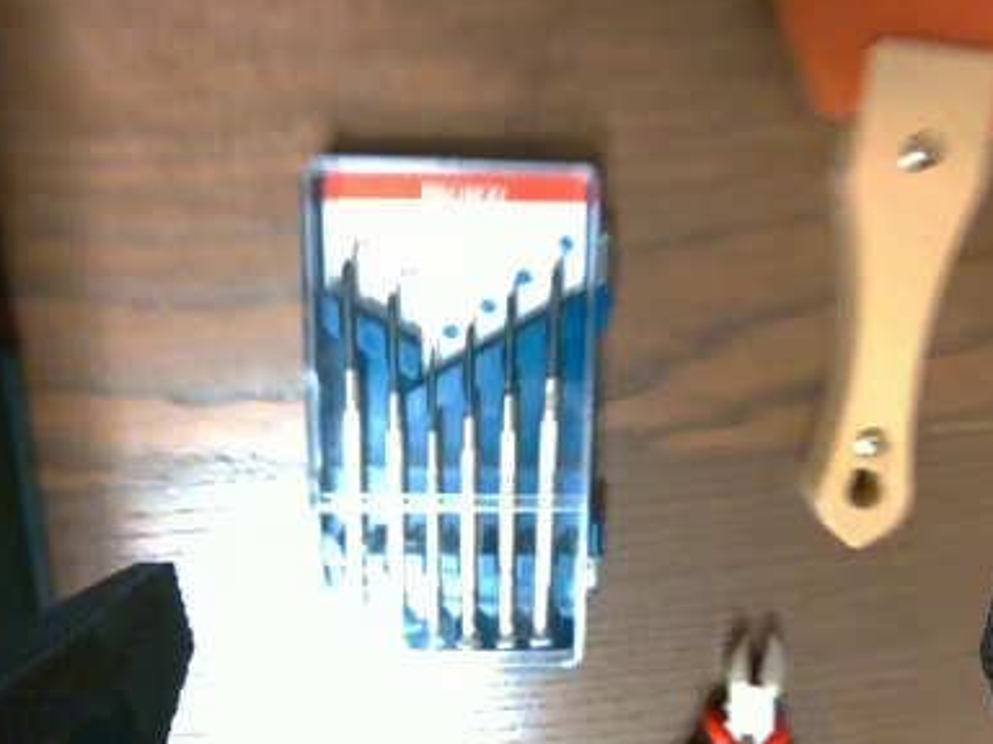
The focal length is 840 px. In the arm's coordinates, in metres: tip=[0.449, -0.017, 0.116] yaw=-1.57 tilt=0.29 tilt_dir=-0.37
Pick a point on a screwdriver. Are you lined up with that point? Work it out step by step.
Screwdriver: pixel (469, 362)
Where the gripper would land: (530, 381)
Error right in the picture ≈ -0.016 m
Error up in the picture ≈ 0.005 m
Picture right, in the arm's axes = (cos(yaw), sin(yaw)) = (cos(-1.57), sin(-1.57)) = (0.001, -1.000)
Picture up, in the arm's axes = (-sin(yaw), cos(yaw)) = (1.000, 0.001)
Move = error right · picture right + error up · picture up = -0.016 · (0.001, -1.000) + 0.005 · (1.000, 0.001) = (0.005, 0.016) m
Target = tip + move = (0.449, -0.017) + (0.005, 0.016) = (0.454, -0.001) m
Length of the move = √(0.005² + 0.016²) = 0.017 m
Lined up (within 0.02 m)? 0.017 < 0.02, so yes
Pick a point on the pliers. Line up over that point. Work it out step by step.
Pliers: pixel (746, 729)
Where the gripper would land: (530, 381)
Error right in the picture ≈ 0.062 m
Error up in the picture ≈ -0.106 m
Picture right, in the arm's axes = (cos(yaw), sin(yaw)) = (cos(-1.57), sin(-1.57)) = (0.001, -1.000)
Picture up, in the arm's axes = (-sin(yaw), cos(yaw)) = (1.000, 0.001)
Move = error right · picture right + error up · picture up = 0.062 · (0.001, -1.000) + (-0.106) · (1.000, 0.001) = (-0.106, -0.062) m
Target = tip + move = (0.449, -0.017) + (-0.106, -0.062) = (0.343, -0.079) m
Length of the move = √((-0.106)² + (-0.062)²) = 0.123 m
Lined up to begin with (within 0.02 m)? 0.123 ≥ 0.02, so no
